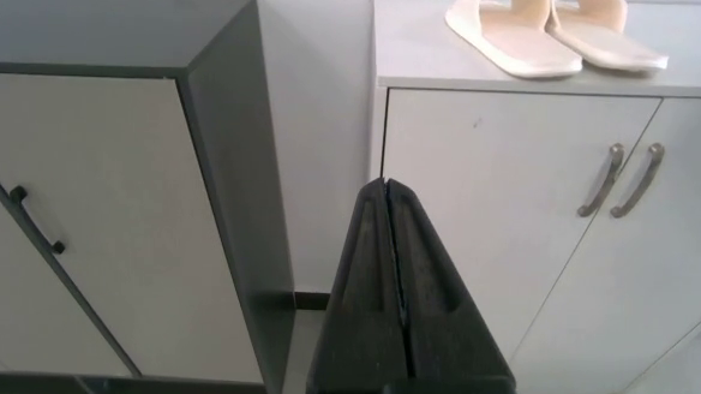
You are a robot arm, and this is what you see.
Could you work out the distance between the spot at pixel x=139, y=36 and the spot at pixel x=275, y=264, in inches? Just the number. 17.2
how far away is the spot at pixel x=264, y=139 from the camera in this shot
Give it in inches. Just the number. 24.4
How far is the spot at pixel x=275, y=264 from me, looking through this camera, in inches? Just the number. 28.5
Tell me which of the spot at pixel x=124, y=167 and the spot at pixel x=251, y=204 sits nearer to the lens. spot at pixel x=124, y=167
Please tell me whether the spot at pixel x=190, y=317 or the spot at pixel x=139, y=36 is farther from the camera. spot at pixel x=190, y=317
Checking: how far is the spot at pixel x=682, y=330 from my camera right now, in inches? Just the number. 22.2
